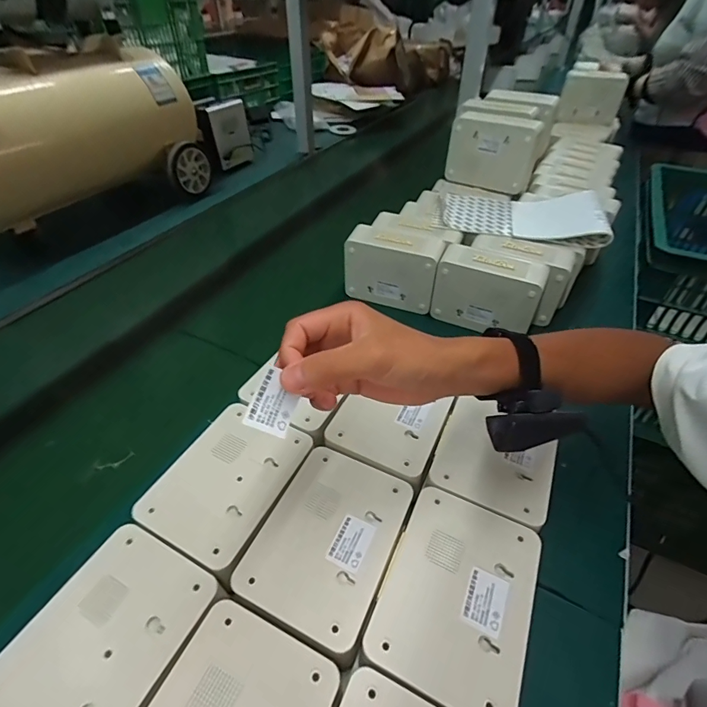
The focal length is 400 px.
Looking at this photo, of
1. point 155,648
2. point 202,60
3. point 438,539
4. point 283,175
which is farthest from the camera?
point 202,60

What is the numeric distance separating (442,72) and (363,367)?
1935mm

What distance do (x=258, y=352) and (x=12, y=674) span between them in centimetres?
103.3

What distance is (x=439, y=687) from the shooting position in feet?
0.86

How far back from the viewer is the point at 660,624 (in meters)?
0.43

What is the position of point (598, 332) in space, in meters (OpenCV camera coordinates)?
(0.221, -0.019, 0.361)

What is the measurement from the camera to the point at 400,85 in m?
1.48

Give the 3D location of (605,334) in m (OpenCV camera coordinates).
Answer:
(0.228, -0.017, 0.363)

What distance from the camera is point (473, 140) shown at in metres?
0.66

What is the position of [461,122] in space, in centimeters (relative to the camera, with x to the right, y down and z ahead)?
(17.5, -37.6, 65.3)

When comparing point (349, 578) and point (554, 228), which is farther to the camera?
point (554, 228)

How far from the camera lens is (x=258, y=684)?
0.847 ft

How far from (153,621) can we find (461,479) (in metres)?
0.26

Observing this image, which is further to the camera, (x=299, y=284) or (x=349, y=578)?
(x=299, y=284)

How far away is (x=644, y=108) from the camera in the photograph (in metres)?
1.20

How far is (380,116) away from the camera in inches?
49.94

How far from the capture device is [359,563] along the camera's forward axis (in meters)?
0.31

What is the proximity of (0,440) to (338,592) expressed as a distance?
631 mm

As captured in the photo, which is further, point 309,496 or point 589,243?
point 589,243

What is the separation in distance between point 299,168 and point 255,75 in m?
0.88

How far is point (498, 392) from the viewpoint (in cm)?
32.7

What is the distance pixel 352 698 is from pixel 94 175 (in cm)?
91.3

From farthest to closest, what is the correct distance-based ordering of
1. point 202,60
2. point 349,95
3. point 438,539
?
point 202,60, point 349,95, point 438,539
